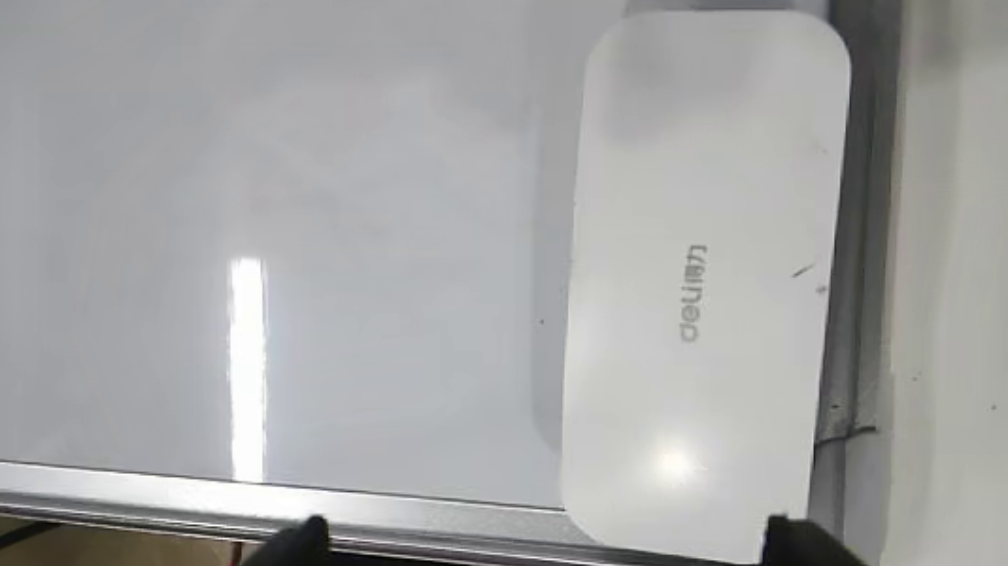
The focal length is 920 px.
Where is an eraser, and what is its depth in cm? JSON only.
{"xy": [703, 283], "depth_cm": 22.0}
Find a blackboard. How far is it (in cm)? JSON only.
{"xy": [225, 217], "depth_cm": 29.1}
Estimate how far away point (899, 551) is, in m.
0.26
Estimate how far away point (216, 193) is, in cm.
29.1
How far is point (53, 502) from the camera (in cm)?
31.1
